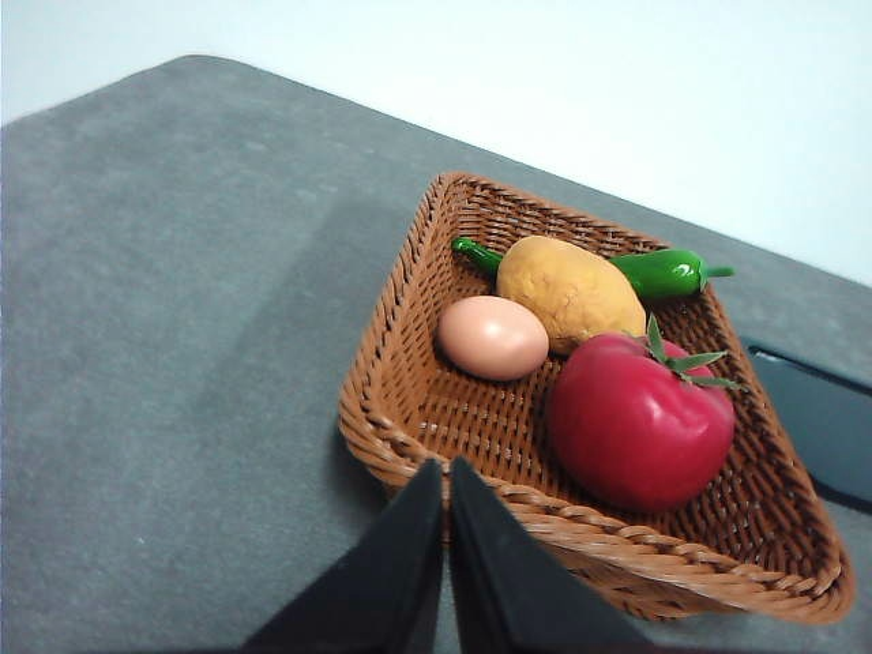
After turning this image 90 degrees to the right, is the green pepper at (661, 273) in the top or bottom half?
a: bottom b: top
a: bottom
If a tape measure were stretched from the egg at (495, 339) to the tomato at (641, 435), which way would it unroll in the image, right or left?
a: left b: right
b: right
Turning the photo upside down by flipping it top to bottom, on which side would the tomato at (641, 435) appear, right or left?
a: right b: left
a: right
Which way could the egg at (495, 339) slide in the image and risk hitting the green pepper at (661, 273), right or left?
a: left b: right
b: right
